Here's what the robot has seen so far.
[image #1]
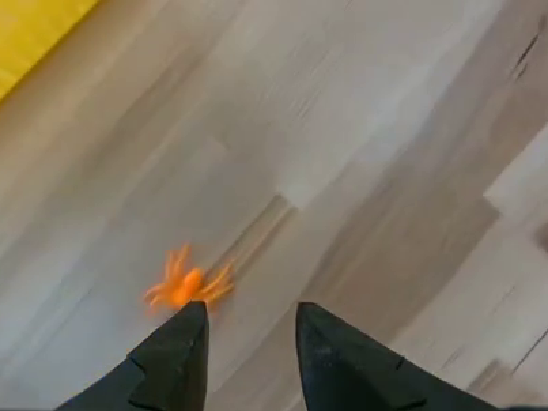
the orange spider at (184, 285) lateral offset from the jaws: left 22 millimeters
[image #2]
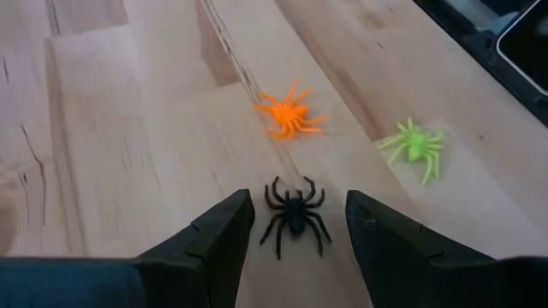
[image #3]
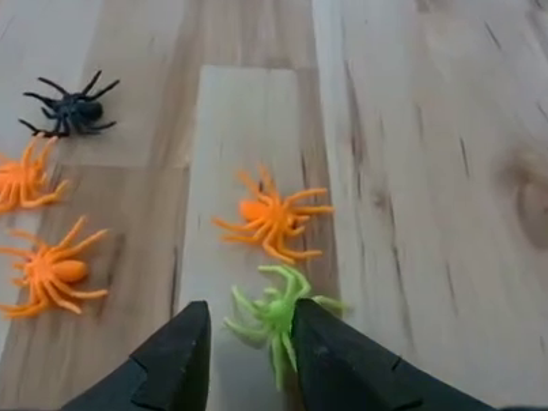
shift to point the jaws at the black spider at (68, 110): left 61 millimeters; up 48 millimeters
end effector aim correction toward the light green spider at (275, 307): right 6 millimeters; up 1 millimeter
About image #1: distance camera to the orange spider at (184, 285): 163 millimeters
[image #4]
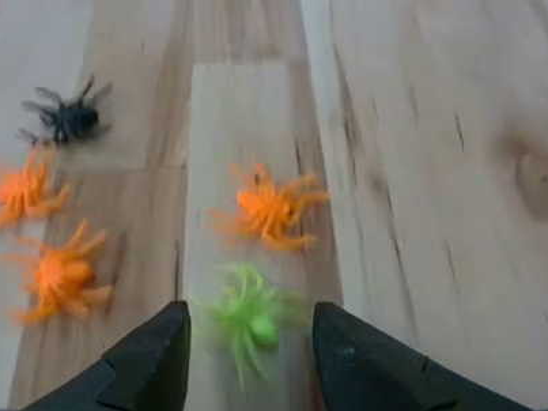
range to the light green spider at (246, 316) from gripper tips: 10 millimeters
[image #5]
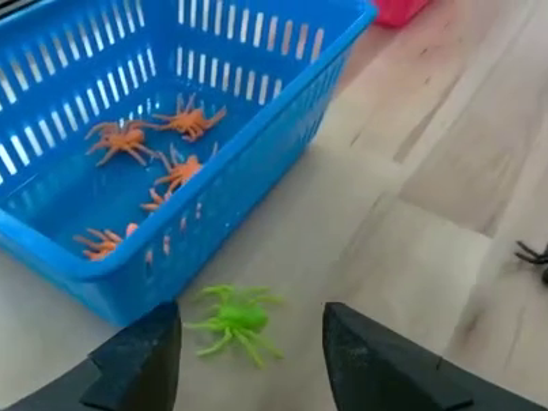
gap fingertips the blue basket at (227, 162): 41 millimeters
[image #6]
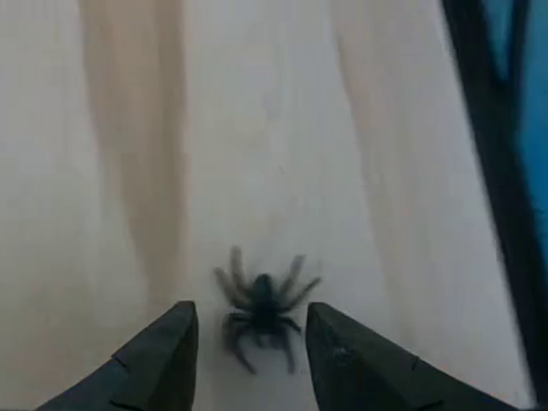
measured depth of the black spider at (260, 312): 124 millimeters
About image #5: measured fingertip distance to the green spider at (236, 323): 33 millimeters
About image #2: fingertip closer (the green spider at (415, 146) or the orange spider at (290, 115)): the orange spider
